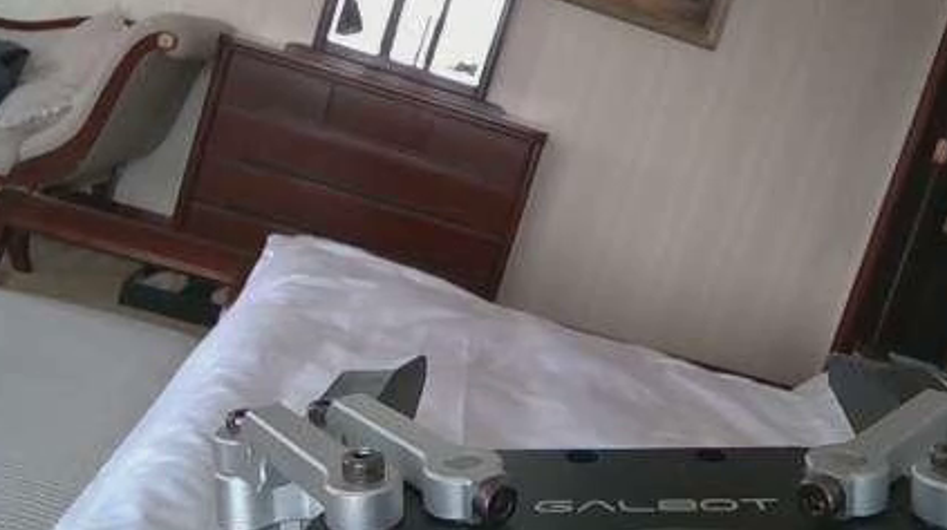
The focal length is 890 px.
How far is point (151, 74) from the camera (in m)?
2.79
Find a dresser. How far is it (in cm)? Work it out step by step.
Pixel: (366, 159)
Edge pixels: (197, 132), (519, 218)
Span in pixels = √((519 − 197)² + (218 − 132)²) = 333 px
Real span ≈ 113.5 cm
Depth = focal length × real span / span in pixels = 890 × 113.5 / 333 = 303.3 cm
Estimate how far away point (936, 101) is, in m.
3.72
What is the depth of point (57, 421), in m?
1.14
